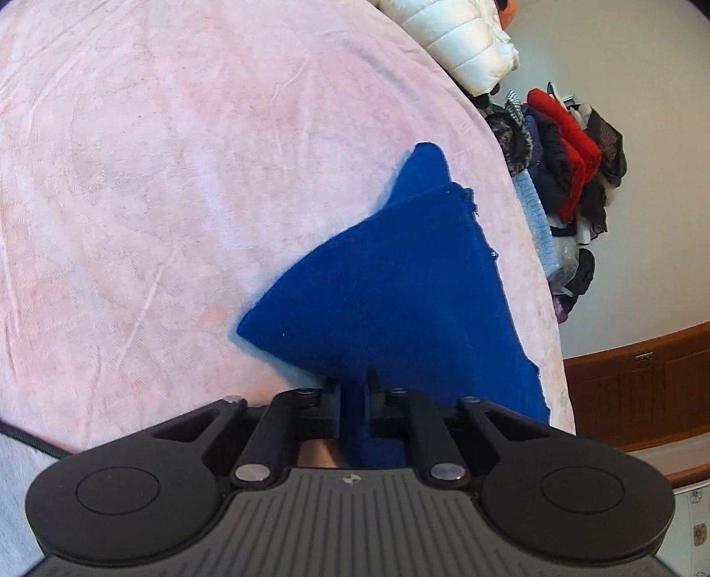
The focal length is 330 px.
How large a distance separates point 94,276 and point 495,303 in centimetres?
28.0

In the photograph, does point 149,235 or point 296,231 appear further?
point 296,231

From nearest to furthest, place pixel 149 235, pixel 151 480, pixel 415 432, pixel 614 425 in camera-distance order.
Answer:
1. pixel 151 480
2. pixel 415 432
3. pixel 149 235
4. pixel 614 425

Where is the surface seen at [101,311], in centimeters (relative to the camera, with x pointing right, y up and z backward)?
(-8.2, -0.6, -8.8)

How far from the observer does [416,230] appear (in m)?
0.20

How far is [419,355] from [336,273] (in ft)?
0.22

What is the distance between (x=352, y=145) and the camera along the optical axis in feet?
0.68

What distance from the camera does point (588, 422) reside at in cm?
187.8

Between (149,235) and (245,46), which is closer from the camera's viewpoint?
(149,235)

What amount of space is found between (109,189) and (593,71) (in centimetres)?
263.4

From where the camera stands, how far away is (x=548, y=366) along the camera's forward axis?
1.535ft

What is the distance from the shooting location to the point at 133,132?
10.2 cm

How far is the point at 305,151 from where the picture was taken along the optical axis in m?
0.17

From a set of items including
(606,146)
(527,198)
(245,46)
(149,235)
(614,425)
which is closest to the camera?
(149,235)

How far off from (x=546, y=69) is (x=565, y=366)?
2.14 meters

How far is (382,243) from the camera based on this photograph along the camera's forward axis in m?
0.18

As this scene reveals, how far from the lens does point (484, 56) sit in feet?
1.39

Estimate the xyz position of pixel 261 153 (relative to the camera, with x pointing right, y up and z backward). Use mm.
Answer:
(-43, 68, -150)

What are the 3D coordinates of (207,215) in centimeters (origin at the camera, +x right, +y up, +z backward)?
(-5.8, 3.1, -12.4)

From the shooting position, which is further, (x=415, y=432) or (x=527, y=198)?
(x=527, y=198)

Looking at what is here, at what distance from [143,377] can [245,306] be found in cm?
5.1

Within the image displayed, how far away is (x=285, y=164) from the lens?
0.16m

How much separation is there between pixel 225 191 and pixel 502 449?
13.7 centimetres
